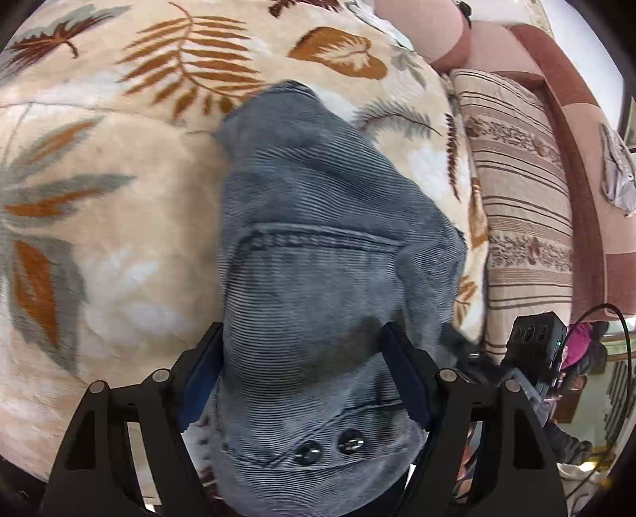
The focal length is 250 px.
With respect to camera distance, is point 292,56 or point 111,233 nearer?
point 111,233

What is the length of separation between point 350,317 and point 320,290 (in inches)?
0.81

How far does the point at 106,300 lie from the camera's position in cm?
8.3

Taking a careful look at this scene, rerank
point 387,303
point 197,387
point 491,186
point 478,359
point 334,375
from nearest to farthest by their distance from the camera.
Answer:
1. point 197,387
2. point 334,375
3. point 387,303
4. point 478,359
5. point 491,186

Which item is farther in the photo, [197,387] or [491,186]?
[491,186]

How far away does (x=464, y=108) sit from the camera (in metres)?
0.408

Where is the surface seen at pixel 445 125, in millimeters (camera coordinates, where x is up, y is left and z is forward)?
(253, -246, 373)

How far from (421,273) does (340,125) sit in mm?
96

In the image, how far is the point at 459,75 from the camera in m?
0.409

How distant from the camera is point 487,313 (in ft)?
1.176

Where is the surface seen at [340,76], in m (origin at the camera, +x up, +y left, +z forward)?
(0.195, -0.027, 0.209)

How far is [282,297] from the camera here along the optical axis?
0.280 ft

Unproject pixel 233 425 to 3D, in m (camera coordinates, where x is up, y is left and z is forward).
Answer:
(-0.070, 0.034, 0.081)

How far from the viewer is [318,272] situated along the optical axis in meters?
0.093

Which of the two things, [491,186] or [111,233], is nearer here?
[111,233]

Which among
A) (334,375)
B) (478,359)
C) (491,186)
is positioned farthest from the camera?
(491,186)

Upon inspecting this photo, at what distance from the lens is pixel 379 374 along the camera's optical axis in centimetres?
10.9

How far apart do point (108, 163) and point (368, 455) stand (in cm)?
20.6

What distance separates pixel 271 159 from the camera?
3.48 inches

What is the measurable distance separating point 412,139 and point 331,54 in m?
0.148

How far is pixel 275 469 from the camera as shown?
0.253 feet

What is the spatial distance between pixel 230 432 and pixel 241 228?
8.5 cm
